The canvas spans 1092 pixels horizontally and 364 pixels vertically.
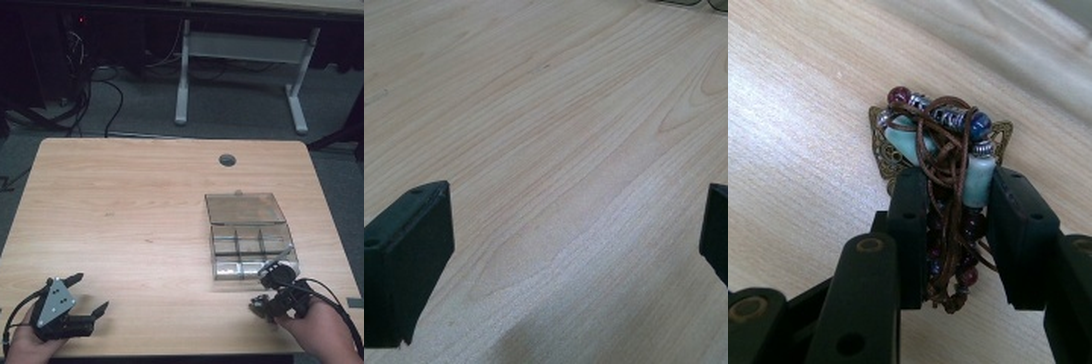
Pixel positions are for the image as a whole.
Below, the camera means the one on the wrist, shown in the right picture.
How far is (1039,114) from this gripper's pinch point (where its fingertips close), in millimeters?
42

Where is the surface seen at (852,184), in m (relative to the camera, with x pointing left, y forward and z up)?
(0.020, 0.122, -0.001)

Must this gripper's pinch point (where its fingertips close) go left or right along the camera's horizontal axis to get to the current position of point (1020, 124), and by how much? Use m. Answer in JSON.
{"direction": "right", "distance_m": 0.022}

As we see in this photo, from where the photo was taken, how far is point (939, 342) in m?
0.130

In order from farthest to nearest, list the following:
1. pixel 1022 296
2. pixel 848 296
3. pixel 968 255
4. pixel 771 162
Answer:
pixel 771 162, pixel 968 255, pixel 1022 296, pixel 848 296

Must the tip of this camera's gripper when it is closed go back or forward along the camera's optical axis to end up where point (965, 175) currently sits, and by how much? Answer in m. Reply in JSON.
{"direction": "back", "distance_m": 0.020}

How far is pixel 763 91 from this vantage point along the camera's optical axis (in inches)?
4.69

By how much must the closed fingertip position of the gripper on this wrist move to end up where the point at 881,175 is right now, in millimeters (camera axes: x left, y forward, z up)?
(26, 8, 9)

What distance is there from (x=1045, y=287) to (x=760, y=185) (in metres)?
0.103

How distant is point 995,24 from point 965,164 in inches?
2.07

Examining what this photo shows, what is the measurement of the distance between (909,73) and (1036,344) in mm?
114

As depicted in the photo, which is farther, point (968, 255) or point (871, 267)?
point (968, 255)

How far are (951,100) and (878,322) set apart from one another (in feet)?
0.232

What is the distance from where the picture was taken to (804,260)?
0.129 meters

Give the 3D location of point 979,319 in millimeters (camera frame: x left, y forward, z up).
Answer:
(-27, 127, -54)

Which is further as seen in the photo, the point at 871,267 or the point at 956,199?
the point at 956,199

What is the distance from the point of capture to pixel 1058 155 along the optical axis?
0.372ft

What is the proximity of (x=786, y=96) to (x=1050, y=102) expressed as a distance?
92mm

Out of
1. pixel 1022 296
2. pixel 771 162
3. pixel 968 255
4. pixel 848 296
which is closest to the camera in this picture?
pixel 848 296

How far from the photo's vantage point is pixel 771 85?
0.389 ft

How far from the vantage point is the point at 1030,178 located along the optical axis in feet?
0.380

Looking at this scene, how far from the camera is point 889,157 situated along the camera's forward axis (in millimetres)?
103

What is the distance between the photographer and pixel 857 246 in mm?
71

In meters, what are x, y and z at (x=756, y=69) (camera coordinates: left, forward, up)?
(0.054, 0.118, 0.039)

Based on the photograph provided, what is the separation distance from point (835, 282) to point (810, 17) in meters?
0.093

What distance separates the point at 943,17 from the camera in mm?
109
